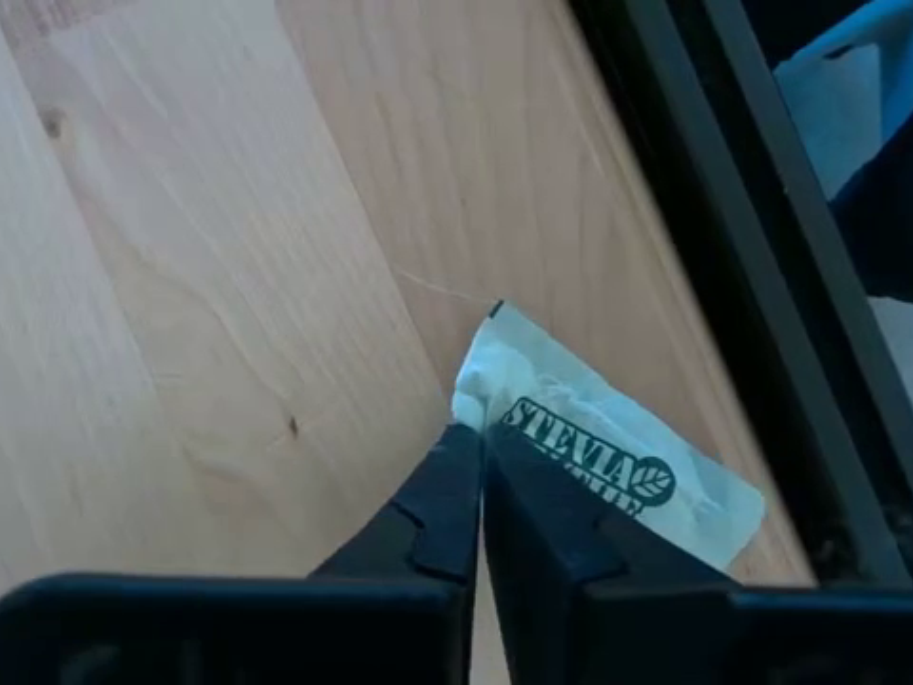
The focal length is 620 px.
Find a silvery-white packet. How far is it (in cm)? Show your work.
Pixel: (529, 387)
Opposite edges: (470, 352), (736, 553)
Span in pixels = sqrt((736 - 470)**2 + (553 - 352)**2) = 333 px
True span ~ 5.3 cm
Depth = focal length * true span / span in pixels = 620 * 5.3 / 333 = 9.9 cm
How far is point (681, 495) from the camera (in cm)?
9.8
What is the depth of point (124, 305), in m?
0.100
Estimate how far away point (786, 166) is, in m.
0.095
